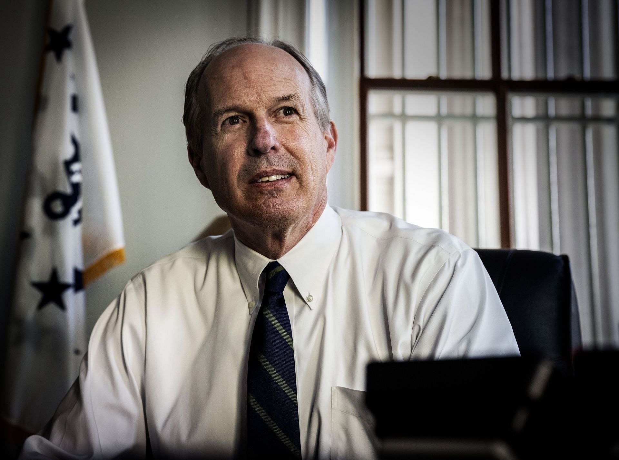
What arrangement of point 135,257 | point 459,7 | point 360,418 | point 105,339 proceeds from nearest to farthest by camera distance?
point 360,418, point 105,339, point 135,257, point 459,7

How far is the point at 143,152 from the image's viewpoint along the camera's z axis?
2840mm

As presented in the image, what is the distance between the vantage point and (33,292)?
7.42 ft

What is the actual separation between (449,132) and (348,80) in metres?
0.86

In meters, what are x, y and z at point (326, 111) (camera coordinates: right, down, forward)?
(0.05, -0.33, 1.39)

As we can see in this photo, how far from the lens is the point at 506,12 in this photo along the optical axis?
3369 mm

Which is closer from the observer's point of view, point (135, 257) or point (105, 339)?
point (105, 339)

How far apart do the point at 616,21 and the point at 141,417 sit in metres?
3.85

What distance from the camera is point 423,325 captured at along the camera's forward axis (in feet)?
3.37

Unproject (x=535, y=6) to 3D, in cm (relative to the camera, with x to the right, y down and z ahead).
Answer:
(154, -153, 338)

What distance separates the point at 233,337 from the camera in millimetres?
1125

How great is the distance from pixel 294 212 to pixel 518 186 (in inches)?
107

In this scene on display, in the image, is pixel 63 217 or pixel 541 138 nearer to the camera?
pixel 63 217

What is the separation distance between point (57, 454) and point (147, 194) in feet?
6.65

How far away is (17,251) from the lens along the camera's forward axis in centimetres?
231

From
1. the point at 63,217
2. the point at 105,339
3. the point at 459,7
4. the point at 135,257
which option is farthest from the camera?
the point at 459,7

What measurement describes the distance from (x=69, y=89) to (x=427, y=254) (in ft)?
6.89

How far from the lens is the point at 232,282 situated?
1219 millimetres

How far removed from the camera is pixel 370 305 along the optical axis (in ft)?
3.66

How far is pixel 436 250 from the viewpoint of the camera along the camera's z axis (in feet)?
3.68

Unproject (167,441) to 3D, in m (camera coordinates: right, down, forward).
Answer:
(-0.31, 0.46, 1.07)

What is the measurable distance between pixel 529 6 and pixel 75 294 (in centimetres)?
334
